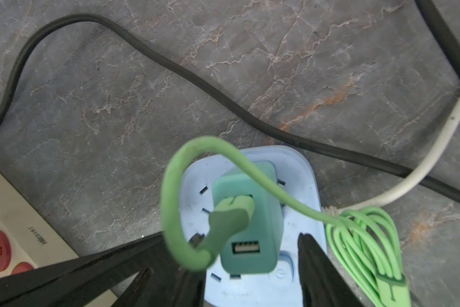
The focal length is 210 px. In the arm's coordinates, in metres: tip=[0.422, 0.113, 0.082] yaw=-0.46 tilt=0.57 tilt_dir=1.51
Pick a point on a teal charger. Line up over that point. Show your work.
Teal charger: at (269, 223)
Going straight down, the gripper lands at: (252, 244)
Offset right in the picture ≈ 0.009 m
Offset up in the picture ≈ 0.011 m
Picture right, in the arm's axes = (cos(yaw), sin(yaw)) = (cos(-0.46), sin(-0.46)) = (0.896, -0.444)
Picture up, in the arm's axes = (-sin(yaw), cos(yaw)) = (0.444, 0.896)
Move = offset right · picture right + offset up · picture up = 0.009 · (0.896, -0.444) + 0.011 · (0.444, 0.896) = (0.013, 0.006) m
New position = tip + move = (0.422, 0.113) + (0.013, 0.006) = (0.435, 0.119) m
Length of the move = √(0.013² + 0.006²) = 0.014 m
Lined up to begin with (within 0.02 m)? 0.014 < 0.02, so yes
